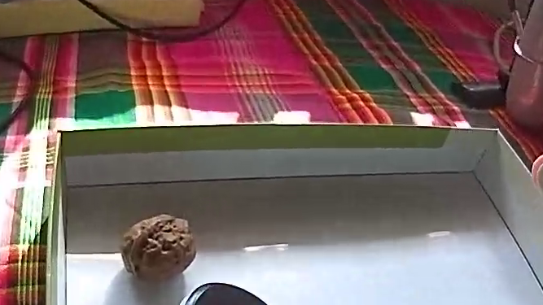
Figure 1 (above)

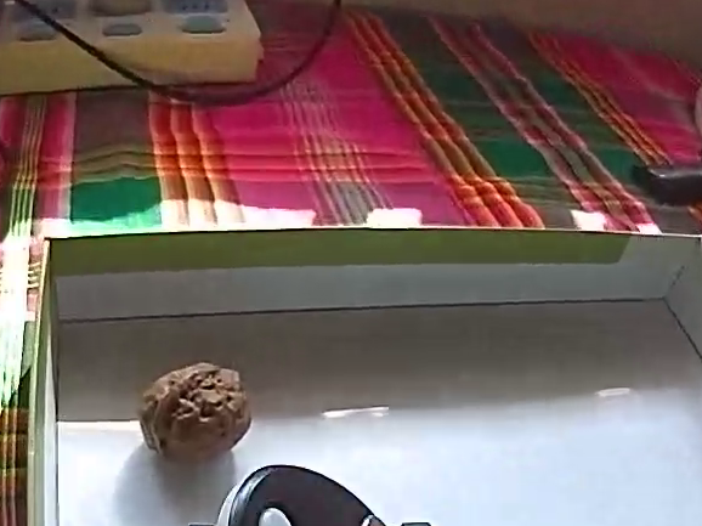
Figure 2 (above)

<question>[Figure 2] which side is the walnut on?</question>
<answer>Left.</answer>
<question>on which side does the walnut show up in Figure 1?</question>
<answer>Left.</answer>
